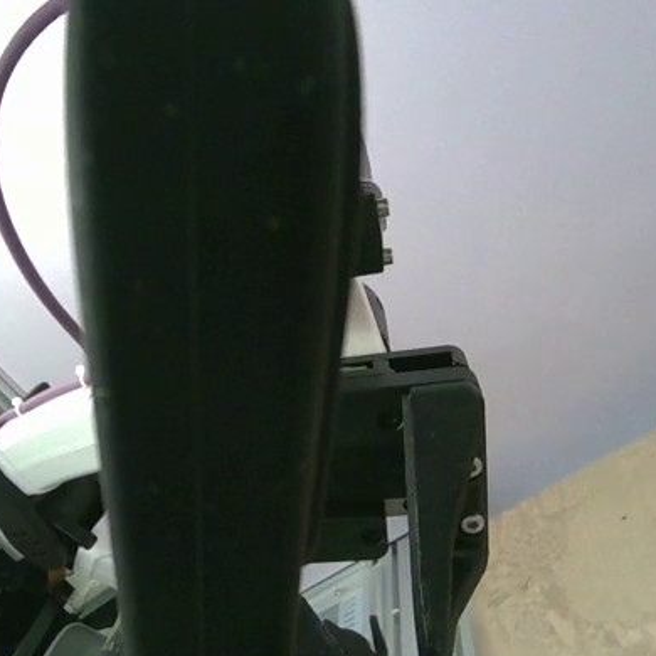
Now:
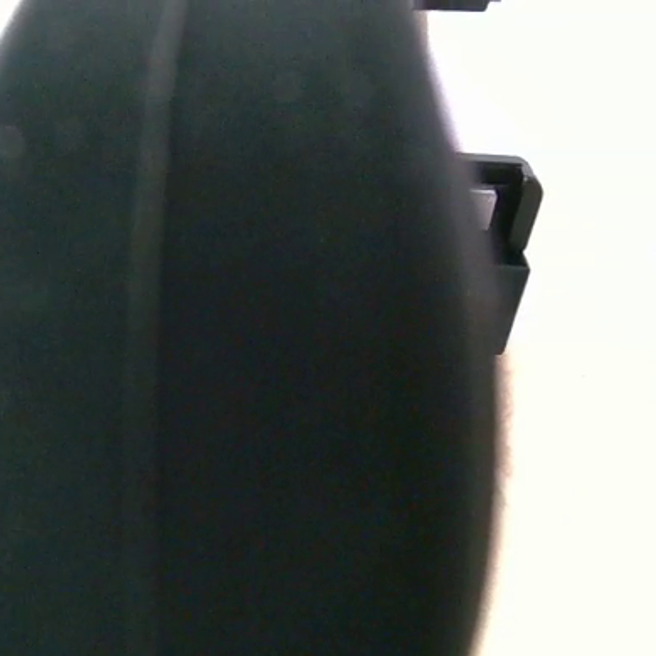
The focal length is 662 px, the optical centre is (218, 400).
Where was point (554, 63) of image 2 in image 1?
[561, 245]
